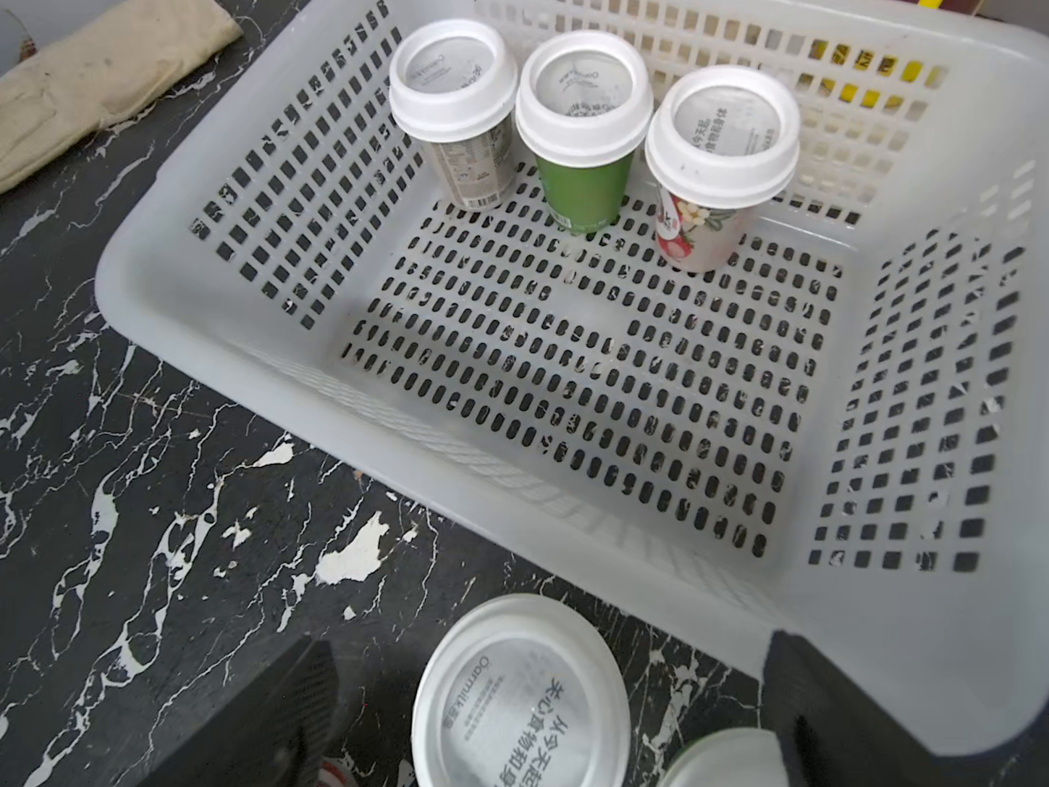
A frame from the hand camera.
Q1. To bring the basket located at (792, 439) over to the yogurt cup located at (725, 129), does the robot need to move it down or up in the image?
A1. up

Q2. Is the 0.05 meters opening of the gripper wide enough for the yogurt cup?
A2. nope

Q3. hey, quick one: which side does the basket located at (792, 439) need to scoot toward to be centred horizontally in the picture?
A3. left

